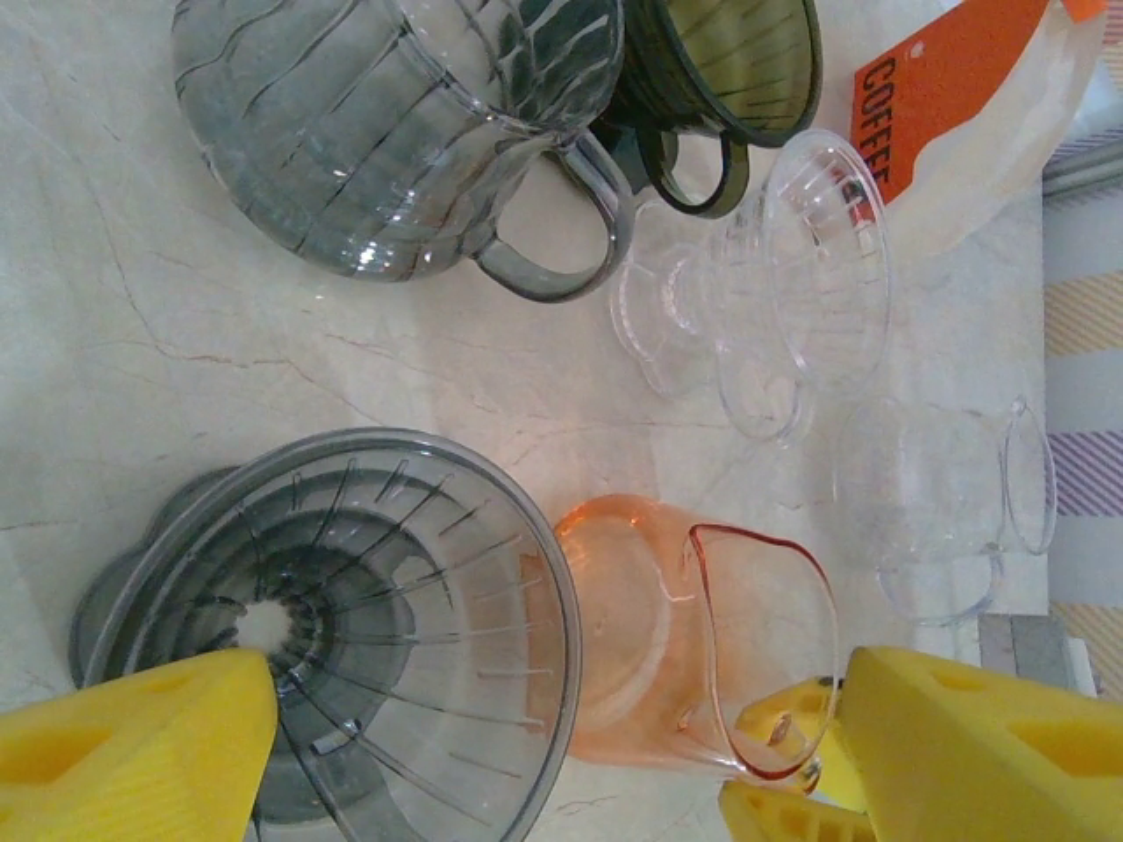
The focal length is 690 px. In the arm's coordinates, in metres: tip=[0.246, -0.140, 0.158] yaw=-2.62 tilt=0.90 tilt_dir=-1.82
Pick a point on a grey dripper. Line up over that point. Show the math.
Grey dripper: pixel (336, 616)
Going straight down, the gripper lands at: (243, 604)
Offset right in the image ≈ 0.026 m
Offset up in the image ≈ -0.005 m
Image right, in the arm's axes = (cos(yaw), sin(yaw)) = (cos(-2.62), sin(-2.62)) = (-0.867, -0.498)
Image up, in the arm's axes = (-sin(yaw), cos(yaw)) = (0.498, -0.867)
Move = offset right × image right + offset up × image up = 0.026 × (-0.867, -0.498) + (-0.005) × (0.498, -0.867) = (-0.025, -0.009) m
Target = tip + move = (0.246, -0.140) + (-0.025, -0.009) = (0.221, -0.149) m
Length of the move = √((-0.025)² + (-0.009)²) = 0.027 m
Lined up before moving (within 0.02 m)? 0.027 ≥ 0.02, so no
